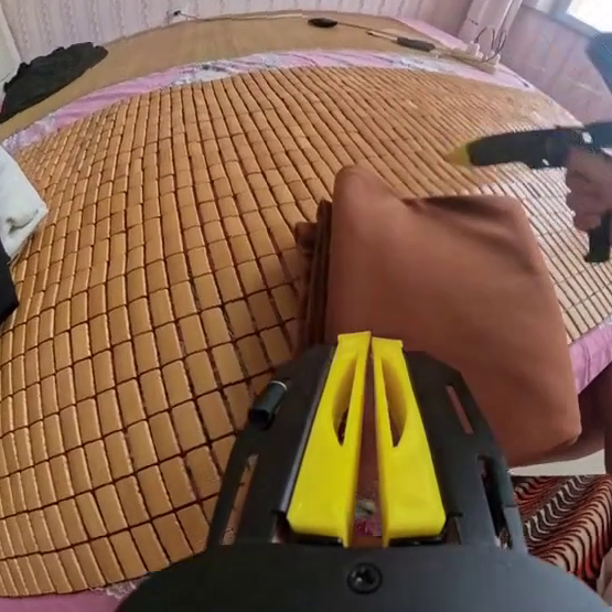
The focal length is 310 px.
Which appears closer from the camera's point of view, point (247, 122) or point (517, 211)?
point (517, 211)

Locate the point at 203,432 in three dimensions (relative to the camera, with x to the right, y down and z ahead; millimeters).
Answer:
(-87, 100, 237)

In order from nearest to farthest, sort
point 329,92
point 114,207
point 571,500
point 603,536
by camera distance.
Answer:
point 603,536
point 571,500
point 114,207
point 329,92

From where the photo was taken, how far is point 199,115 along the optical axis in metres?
0.51

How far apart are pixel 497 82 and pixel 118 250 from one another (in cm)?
124.2

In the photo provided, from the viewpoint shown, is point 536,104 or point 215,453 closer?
point 215,453

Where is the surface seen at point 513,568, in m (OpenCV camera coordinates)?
(0.035, 0.048, 0.034)

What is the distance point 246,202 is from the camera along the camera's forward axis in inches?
14.91

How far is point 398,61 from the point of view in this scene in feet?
2.50

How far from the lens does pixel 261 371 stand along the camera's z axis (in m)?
0.27

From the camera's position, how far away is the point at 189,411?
24.5 cm

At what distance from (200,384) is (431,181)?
0.41m

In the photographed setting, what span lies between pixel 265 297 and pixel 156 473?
185mm

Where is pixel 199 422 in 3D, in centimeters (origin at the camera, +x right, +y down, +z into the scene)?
(-9.1, 9.3, 24.1)

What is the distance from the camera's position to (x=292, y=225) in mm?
355

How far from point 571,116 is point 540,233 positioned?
3.235ft

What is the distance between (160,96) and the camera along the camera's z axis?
0.57m

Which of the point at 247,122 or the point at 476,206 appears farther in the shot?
the point at 247,122

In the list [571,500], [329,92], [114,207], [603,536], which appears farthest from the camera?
[329,92]

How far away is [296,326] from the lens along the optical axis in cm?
28.9

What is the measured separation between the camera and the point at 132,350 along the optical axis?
27.5cm

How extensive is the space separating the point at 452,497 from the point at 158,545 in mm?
247

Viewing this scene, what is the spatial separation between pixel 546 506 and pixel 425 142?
1.972ft
